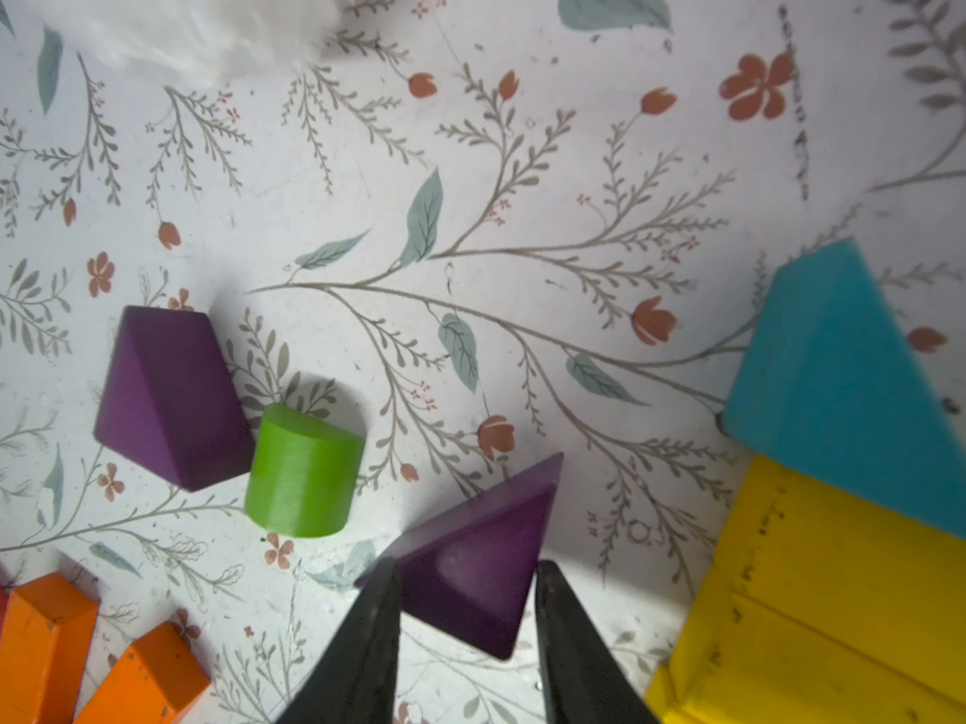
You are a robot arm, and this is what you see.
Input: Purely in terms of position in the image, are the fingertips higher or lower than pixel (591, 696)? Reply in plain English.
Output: The fingertips are higher in the image.
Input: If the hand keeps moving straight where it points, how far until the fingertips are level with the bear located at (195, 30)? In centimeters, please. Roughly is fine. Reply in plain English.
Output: In the gripper's forward direction, the gap from the tips to the bear located at (195, 30) measures 5 cm.
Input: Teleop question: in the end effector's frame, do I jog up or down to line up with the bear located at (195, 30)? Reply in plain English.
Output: To aim directly at the bear located at (195, 30), the end effector must shift, in its own frame, up.
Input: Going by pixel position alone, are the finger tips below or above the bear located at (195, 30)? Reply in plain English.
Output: In the shot, the finger tips are below the bear located at (195, 30).
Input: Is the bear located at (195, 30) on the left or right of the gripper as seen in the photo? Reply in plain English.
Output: For alignment with the bear located at (195, 30), the direction of travel is left.
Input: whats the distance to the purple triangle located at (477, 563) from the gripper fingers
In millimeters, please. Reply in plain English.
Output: The Euclidean distance from the gripper fingertips to the purple triangle located at (477, 563) is 5 mm.
